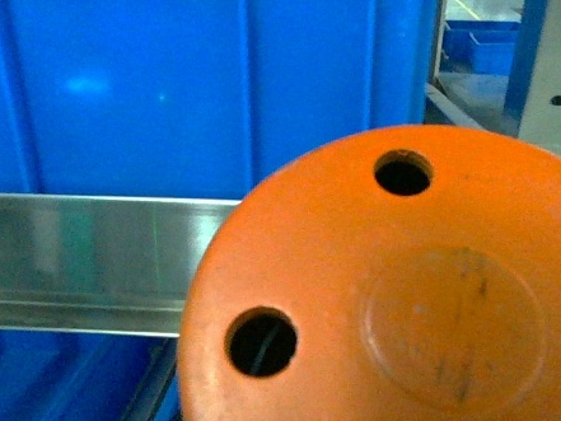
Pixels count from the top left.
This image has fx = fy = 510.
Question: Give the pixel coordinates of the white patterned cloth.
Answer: white patterned cloth not visible

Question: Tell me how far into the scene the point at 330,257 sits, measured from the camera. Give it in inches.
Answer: 3

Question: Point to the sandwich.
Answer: sandwich not visible

